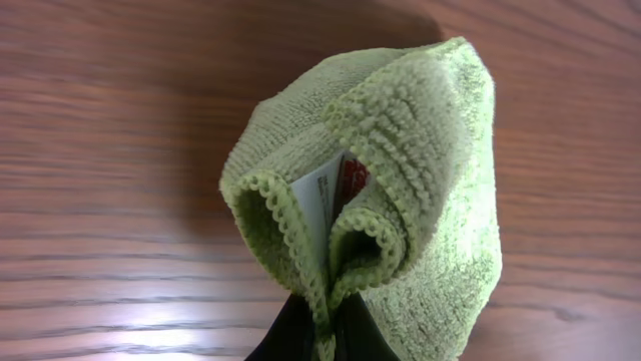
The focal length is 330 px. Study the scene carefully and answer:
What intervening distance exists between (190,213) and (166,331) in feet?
0.183

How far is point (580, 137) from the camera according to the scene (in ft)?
0.752

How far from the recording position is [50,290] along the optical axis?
0.444 feet

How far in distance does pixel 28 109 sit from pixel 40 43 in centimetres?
2.7

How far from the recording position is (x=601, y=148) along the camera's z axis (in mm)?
236

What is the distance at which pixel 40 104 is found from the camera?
13.2 centimetres

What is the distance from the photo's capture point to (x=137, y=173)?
0.471 ft

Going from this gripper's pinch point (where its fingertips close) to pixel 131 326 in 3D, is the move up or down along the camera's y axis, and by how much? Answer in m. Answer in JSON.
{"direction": "down", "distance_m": 0.032}

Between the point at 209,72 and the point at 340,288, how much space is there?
0.121 metres

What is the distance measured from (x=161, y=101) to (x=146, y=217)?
0.052 metres

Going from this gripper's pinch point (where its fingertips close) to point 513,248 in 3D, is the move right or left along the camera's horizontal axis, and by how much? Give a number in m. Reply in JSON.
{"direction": "right", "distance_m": 0.127}

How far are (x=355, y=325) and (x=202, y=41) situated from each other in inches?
5.53

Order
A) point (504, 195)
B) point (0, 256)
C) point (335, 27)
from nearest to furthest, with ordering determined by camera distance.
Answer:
point (0, 256)
point (335, 27)
point (504, 195)

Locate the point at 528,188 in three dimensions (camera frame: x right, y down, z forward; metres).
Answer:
(0.137, 0.005, 0.215)

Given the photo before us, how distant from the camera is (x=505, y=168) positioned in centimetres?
20.9

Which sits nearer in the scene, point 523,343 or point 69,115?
point 69,115

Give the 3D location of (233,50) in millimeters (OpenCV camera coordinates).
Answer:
(-42, -62, 154)

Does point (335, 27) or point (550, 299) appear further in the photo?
point (550, 299)

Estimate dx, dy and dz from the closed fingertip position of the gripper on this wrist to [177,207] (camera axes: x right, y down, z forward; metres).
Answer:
(-0.066, -0.022, 0.054)

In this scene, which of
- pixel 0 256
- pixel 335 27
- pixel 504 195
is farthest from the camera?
pixel 504 195

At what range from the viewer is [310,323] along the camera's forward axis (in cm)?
7.0

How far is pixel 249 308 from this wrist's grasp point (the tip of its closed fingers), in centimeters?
8.0

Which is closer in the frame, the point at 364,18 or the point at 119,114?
the point at 119,114

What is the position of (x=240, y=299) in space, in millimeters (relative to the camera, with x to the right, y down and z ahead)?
(-40, 58, 160)

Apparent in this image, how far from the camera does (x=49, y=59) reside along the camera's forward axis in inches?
5.21

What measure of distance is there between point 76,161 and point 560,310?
1.003ft

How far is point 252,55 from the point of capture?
6.18 inches
